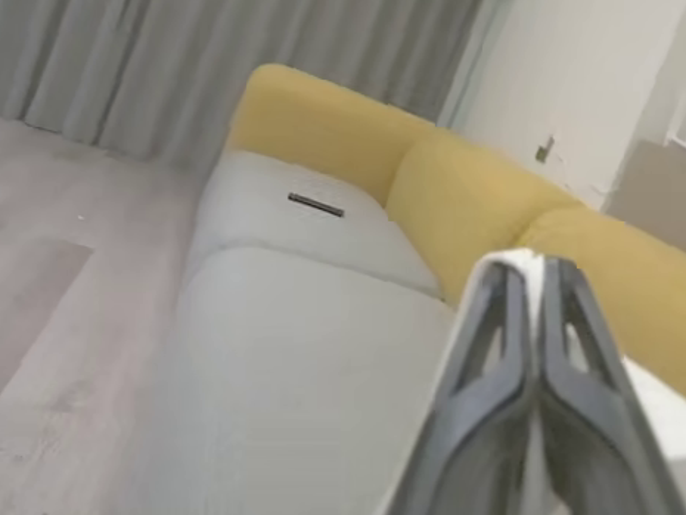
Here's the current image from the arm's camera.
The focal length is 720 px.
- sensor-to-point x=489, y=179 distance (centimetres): 197
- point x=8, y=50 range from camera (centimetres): 347
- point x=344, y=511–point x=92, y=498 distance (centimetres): 65
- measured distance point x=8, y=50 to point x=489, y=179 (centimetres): 244
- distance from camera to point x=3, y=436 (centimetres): 135
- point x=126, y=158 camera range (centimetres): 358
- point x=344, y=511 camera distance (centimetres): 75
